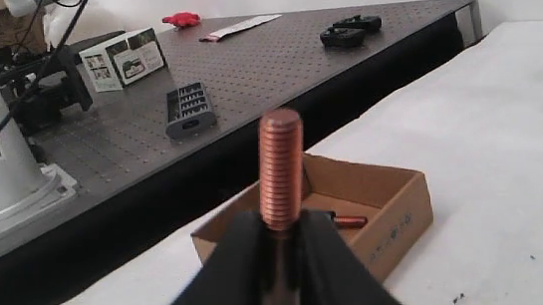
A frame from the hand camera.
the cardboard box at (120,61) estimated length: 16.8 cm
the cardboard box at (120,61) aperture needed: 9.9 cm
